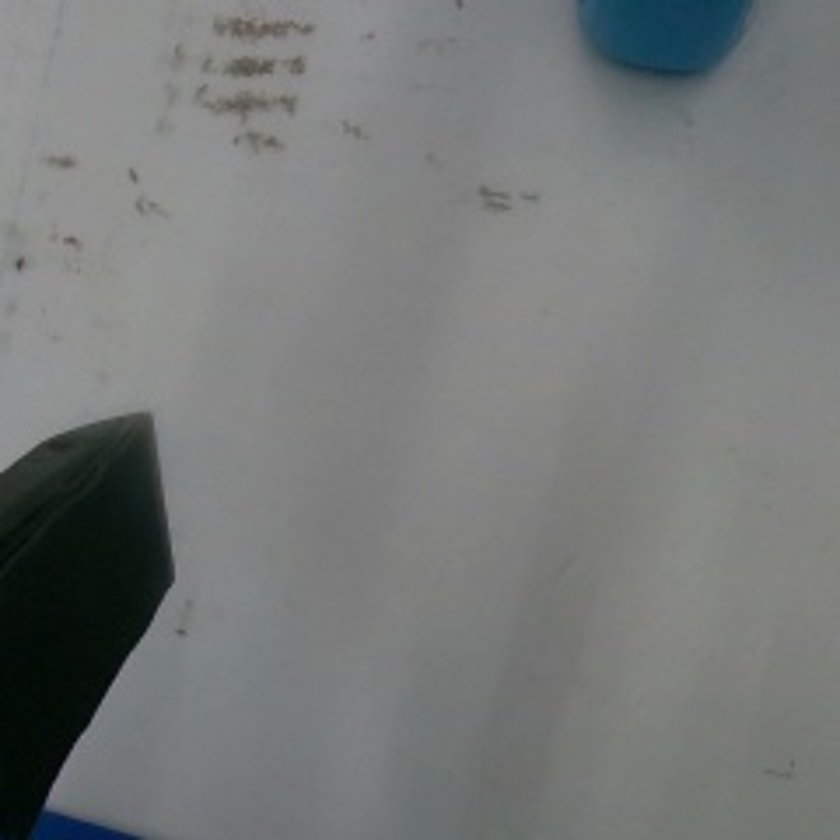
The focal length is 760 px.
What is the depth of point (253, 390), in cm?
21.0
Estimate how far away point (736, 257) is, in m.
0.199
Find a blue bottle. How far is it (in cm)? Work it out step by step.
Pixel: (642, 43)
Endpoints: (589, 36), (736, 36)
Apparent size = 736 - 589 = 147 px
True size ≈ 3.6 cm
Depth = focal length * true size / apparent size = 760 * 3.6 / 147 = 18.6 cm
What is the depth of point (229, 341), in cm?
21.1
